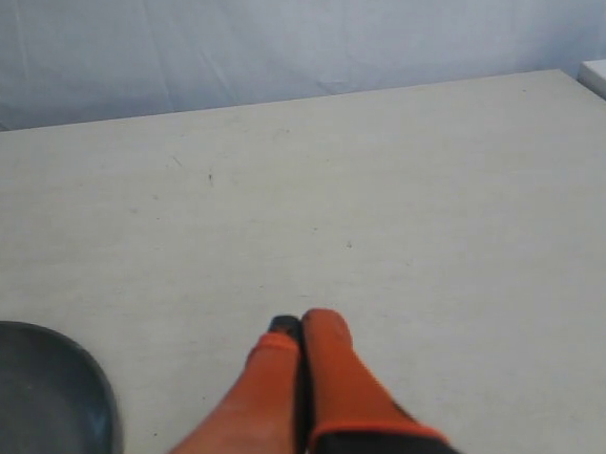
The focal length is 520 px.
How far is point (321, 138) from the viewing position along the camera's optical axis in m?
0.589

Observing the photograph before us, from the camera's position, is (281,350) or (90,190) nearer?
(281,350)

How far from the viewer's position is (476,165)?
0.527 meters

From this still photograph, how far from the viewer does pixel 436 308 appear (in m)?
0.377

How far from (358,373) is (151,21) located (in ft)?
2.123

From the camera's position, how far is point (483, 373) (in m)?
0.332

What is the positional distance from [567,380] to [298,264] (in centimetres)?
20.1

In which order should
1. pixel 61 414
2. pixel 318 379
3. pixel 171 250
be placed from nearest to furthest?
pixel 318 379, pixel 61 414, pixel 171 250

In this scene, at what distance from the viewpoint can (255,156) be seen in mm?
566

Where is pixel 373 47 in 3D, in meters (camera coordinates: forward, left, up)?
(0.681, -0.093, 0.237)

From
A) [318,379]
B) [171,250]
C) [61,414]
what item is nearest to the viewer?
[318,379]

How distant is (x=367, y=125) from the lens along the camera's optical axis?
0.611 metres

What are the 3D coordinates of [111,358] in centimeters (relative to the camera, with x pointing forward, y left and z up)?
(35.7, 13.0, -8.9)

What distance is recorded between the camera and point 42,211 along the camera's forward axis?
1.663 ft

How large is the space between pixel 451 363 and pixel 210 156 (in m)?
0.349

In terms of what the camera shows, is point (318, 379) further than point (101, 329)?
No

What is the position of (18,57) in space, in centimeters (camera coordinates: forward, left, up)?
(65.8, 36.3, 21.7)

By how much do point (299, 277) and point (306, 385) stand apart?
0.306 metres

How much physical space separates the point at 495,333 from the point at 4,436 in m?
0.314

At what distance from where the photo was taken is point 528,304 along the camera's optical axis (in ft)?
1.231

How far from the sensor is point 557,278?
1.294 ft

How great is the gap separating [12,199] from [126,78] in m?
0.240
